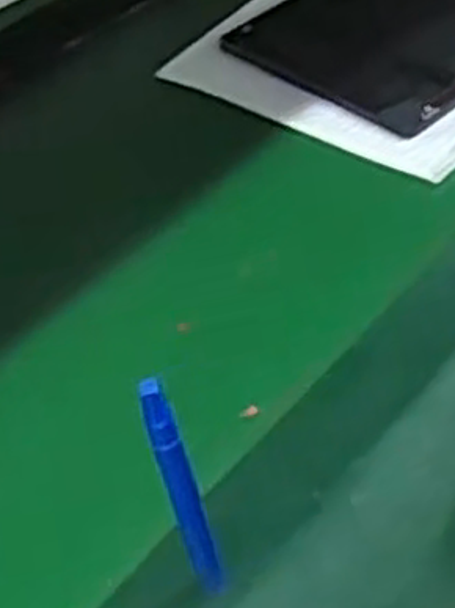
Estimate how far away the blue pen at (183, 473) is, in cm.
36.0
